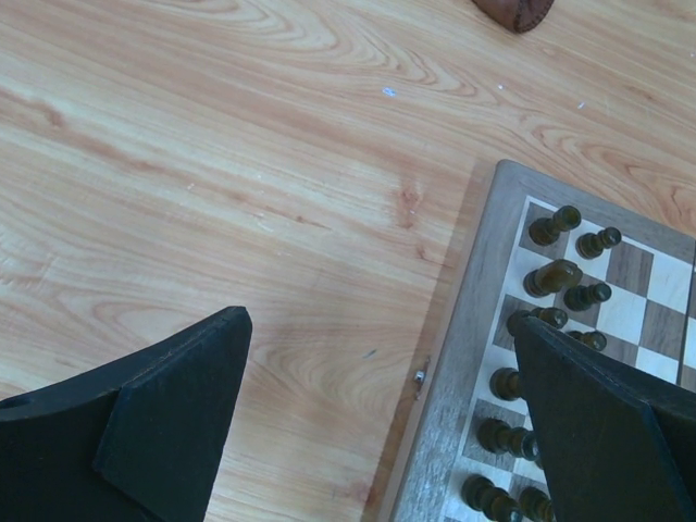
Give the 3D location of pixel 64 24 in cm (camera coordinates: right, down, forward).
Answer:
(-16.7, -14.0, 28.9)

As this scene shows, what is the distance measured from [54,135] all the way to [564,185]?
300 millimetres

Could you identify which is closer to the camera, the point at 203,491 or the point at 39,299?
the point at 203,491

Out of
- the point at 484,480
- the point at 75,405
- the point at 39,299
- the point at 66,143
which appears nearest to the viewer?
the point at 75,405

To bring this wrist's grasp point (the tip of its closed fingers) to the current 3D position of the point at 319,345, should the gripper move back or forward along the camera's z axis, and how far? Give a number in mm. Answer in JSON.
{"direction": "forward", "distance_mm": 117}

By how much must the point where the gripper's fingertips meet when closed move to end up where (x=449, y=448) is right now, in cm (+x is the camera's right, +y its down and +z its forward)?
(4.3, 7.7, 9.0)

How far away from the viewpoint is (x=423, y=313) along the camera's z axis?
0.278m

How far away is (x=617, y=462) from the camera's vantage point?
7.9 centimetres

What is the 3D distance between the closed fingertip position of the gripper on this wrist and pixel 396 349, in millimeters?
128

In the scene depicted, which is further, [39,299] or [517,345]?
[39,299]

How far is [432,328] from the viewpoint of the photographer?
27.7 cm

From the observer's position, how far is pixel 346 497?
24.9 cm

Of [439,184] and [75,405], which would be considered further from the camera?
[439,184]

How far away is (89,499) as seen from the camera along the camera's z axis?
0.246 ft

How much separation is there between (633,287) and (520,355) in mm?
182

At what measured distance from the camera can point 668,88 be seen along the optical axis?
1.142 ft

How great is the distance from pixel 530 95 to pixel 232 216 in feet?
0.734

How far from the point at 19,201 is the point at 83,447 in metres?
0.239

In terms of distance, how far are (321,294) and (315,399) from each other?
0.059m

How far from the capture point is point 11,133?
269 millimetres

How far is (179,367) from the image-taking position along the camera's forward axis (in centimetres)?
10.4

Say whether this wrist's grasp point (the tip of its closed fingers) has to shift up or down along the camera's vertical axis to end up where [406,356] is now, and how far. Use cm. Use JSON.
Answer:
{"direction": "down", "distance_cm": 3.5}

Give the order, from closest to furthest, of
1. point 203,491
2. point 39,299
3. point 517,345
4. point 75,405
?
point 75,405, point 203,491, point 517,345, point 39,299

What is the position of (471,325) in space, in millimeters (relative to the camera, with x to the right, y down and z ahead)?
(69, 36, 256)

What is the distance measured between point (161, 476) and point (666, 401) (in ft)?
0.315

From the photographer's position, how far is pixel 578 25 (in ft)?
1.145

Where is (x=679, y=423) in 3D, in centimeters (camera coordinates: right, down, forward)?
(4.7, 2.3, 6.3)
